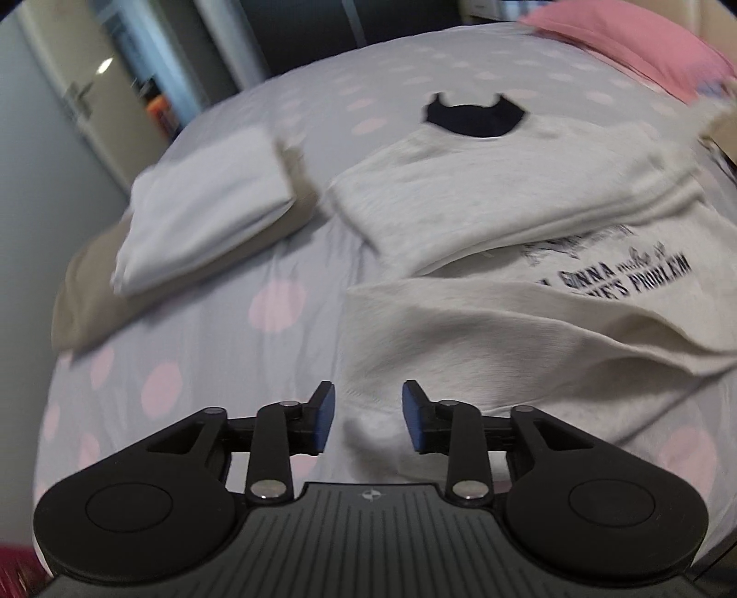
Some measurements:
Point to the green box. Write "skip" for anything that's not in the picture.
skip
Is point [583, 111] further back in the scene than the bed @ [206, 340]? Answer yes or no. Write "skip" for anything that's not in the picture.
Yes.
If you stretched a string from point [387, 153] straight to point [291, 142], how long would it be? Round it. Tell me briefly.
Around 11 inches.
